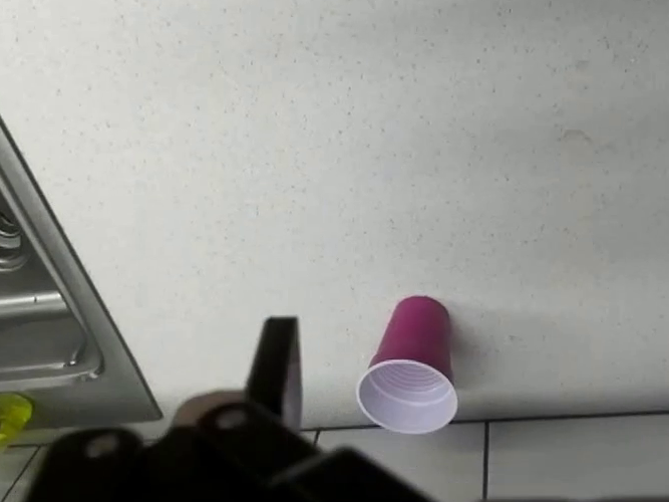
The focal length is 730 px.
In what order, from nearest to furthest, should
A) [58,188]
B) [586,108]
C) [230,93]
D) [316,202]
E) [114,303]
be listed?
[586,108], [230,93], [316,202], [58,188], [114,303]

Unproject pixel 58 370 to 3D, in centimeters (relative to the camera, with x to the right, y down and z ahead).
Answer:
(-34.4, 15.0, 92.5)

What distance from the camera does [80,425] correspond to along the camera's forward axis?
0.975 meters

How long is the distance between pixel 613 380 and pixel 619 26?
0.376m

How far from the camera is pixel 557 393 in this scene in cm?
78.8

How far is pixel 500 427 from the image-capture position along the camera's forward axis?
0.815 meters

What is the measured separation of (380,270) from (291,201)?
0.115m

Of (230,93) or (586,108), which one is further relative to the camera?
(230,93)

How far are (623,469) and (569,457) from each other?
5.5 cm

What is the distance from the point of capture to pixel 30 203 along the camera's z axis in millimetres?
774

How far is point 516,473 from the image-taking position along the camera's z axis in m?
0.759

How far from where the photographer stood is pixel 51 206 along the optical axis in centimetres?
77.1

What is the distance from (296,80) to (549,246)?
0.916 ft

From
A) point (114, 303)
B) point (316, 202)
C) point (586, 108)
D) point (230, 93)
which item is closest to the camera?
point (586, 108)

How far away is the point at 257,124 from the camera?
26.37 inches

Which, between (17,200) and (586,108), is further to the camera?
(17,200)

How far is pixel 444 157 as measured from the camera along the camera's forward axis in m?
0.651

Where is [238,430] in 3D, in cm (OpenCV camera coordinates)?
(-1.4, 2.7, 11.1)

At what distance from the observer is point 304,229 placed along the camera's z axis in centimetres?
72.6

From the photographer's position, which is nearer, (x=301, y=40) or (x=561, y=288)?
(x=301, y=40)

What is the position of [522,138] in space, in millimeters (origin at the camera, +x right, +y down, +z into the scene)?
(162, -97, 627)

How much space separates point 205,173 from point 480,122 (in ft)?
0.875

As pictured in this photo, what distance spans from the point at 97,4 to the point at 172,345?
39.2 cm
